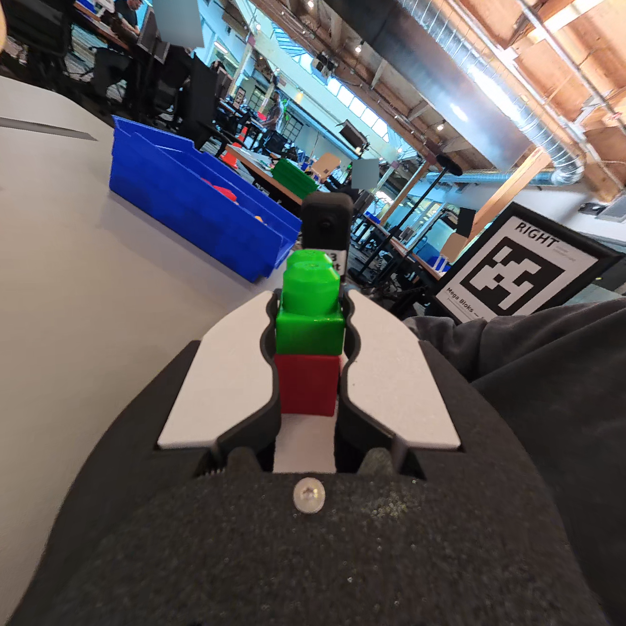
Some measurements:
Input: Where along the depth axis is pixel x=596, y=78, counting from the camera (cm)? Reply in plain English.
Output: Seen from the camera, pixel x=596, y=78 lies at a depth of 283.4 centimetres.
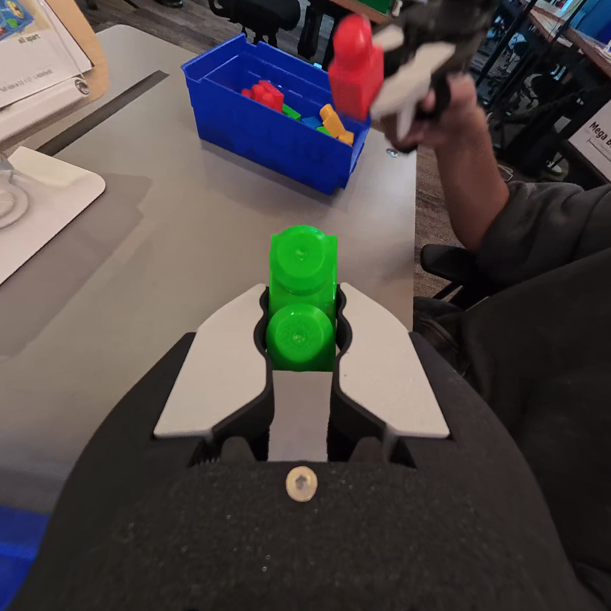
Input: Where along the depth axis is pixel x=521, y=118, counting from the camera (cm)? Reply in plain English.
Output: Seen from the camera, pixel x=521, y=118 lies at a depth of 233.0 centimetres.
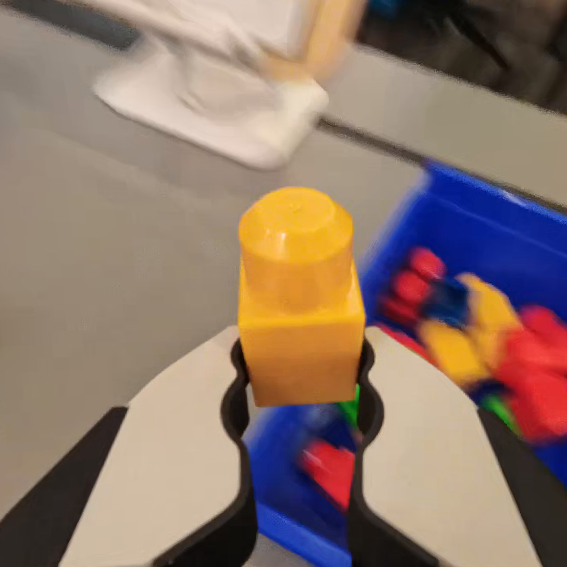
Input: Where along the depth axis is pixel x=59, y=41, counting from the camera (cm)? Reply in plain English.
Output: Seen from the camera, pixel x=59, y=41 lies at a depth of 61.1 centimetres.
